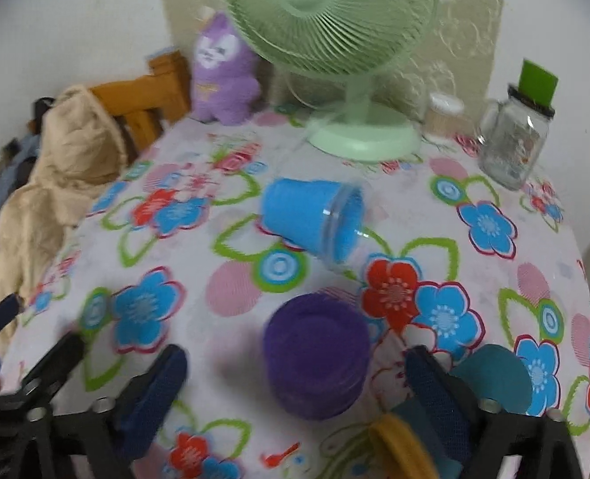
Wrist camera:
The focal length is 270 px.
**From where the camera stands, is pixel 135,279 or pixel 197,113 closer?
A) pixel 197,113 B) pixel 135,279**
B)

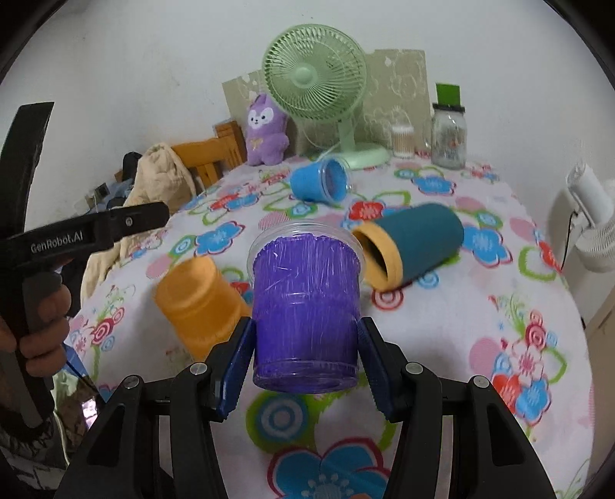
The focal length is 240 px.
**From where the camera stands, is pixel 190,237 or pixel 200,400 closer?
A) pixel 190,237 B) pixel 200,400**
B)

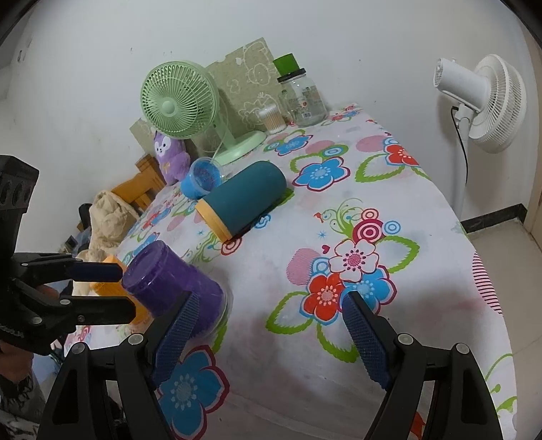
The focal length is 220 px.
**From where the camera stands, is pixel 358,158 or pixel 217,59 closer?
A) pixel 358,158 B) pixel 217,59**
A)

